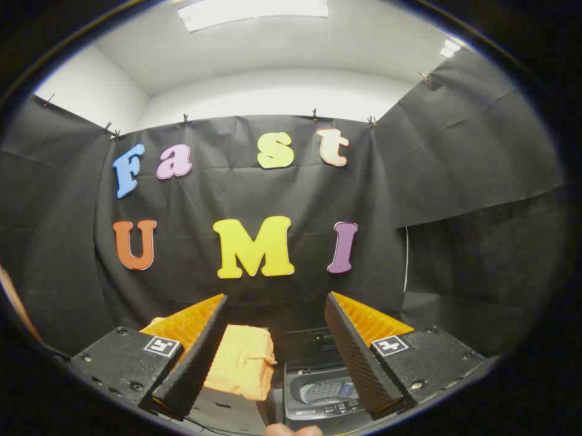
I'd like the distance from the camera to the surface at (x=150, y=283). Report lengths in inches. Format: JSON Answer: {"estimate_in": 30.3}
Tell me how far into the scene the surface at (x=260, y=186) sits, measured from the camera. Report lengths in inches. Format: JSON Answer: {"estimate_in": 36.1}
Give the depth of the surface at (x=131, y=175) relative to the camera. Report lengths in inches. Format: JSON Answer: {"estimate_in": 32.4}
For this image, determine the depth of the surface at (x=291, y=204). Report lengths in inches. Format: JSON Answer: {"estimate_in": 36.3}
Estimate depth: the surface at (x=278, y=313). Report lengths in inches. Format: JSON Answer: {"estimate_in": 32.9}
